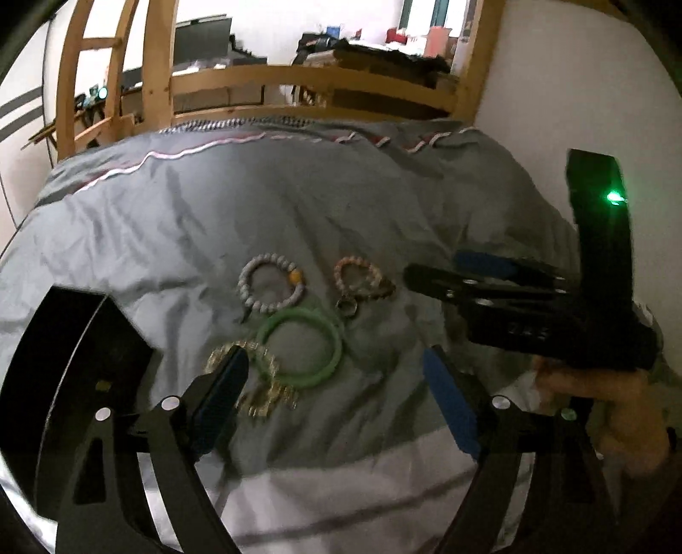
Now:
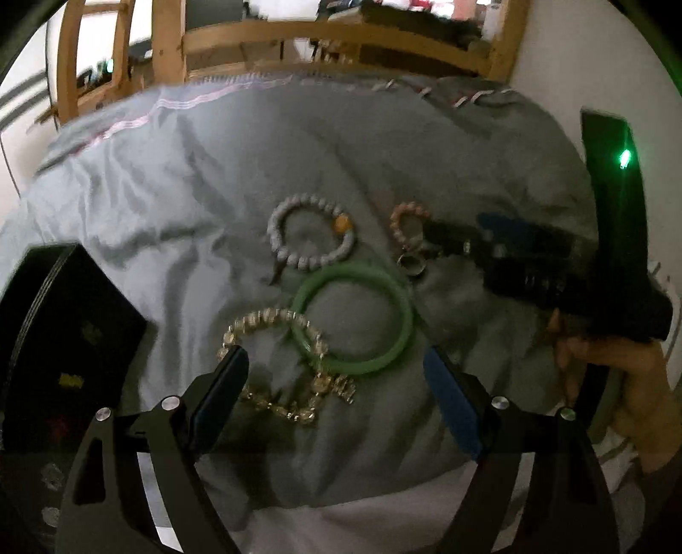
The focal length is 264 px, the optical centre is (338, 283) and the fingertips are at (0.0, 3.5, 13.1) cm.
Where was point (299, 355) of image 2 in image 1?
[259, 372]
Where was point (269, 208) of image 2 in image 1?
[240, 265]
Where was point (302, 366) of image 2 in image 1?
[261, 380]
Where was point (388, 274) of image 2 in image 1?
[326, 316]
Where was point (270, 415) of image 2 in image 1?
[238, 412]
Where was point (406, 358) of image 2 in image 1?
[337, 376]
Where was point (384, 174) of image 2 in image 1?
[333, 231]
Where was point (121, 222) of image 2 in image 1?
[126, 270]
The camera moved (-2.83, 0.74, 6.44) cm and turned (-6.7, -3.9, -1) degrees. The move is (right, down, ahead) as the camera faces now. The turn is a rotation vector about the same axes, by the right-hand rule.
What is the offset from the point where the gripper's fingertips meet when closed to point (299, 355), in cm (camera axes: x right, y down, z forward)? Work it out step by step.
Match in image 1: (259, 372)
Lens distortion: too large to triangulate
Depth ≈ 13.8 cm
Right of the camera = (x - centre x) · depth / focal length = (299 - 338) · 13.8 / 264 = -2.0 cm
Down from the camera = (y - centre y) · depth / focal length = (355 - 283) · 13.8 / 264 = 3.8 cm
Offset = (right, down, depth) - fingertips = (-2.0, 3.8, 13.8) - (0.0, 3.5, 13.1) = (-2.0, 0.3, 0.7) cm
Is that point where the fingertips would close? maybe
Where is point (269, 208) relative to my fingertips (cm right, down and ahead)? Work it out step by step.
Match in image 1: (240, 265)
Lens distortion: too large to triangulate
Depth ≈ 19.2 cm
Right of the camera ≈ -5.3 cm
Down from the camera ≈ -5.8 cm
Offset = (right, down, depth) - fingertips = (-5.3, -5.8, 19.2) - (0.0, 3.5, 13.1) = (-5.3, -9.3, 6.1) cm
Is that point where the fingertips would close? no
